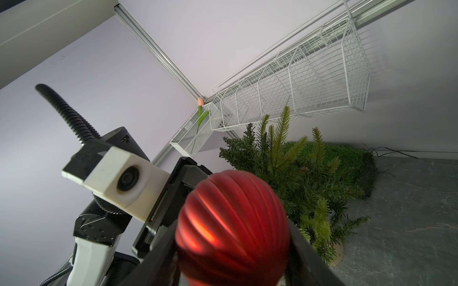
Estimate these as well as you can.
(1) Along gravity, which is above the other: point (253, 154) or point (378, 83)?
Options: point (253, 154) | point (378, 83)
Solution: point (253, 154)
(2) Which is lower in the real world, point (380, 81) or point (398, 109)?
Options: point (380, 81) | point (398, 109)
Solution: point (398, 109)
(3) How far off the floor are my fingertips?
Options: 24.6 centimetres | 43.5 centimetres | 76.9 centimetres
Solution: 43.5 centimetres
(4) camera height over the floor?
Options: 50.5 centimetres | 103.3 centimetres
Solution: 50.5 centimetres
